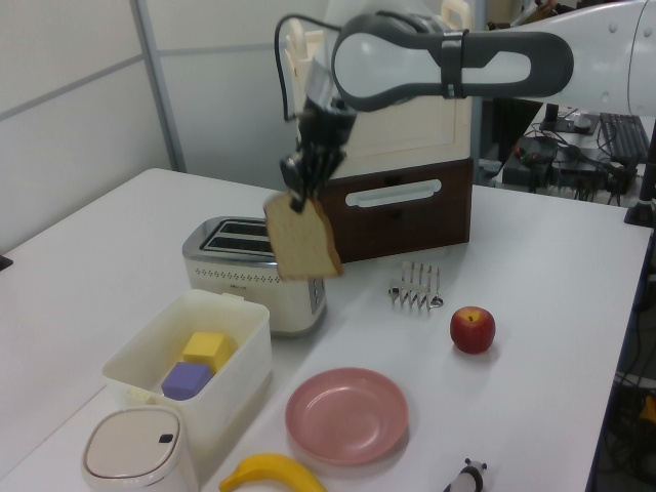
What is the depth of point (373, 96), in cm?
68.3
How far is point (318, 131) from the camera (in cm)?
84.9
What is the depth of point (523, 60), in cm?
60.2
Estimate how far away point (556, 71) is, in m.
0.59
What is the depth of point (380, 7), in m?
0.75
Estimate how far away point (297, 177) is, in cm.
88.0
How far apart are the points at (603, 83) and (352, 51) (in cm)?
25.4
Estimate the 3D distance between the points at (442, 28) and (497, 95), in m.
0.17
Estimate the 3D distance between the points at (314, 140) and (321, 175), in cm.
7.7
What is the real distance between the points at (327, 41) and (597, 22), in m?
0.33
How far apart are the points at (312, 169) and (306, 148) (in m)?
0.04
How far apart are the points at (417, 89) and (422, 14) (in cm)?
14.2
